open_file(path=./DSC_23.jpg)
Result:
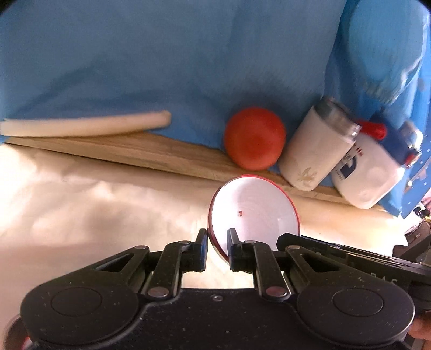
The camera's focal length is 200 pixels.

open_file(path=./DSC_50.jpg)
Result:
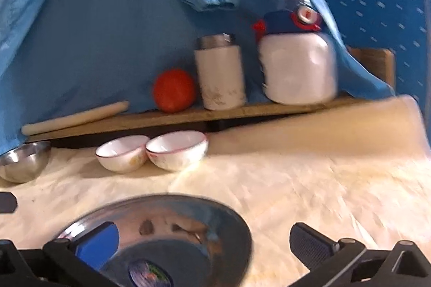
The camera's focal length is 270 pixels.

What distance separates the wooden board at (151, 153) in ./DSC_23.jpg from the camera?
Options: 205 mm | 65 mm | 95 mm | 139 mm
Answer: 205 mm
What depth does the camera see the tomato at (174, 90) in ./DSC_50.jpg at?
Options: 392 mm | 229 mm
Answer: 392 mm
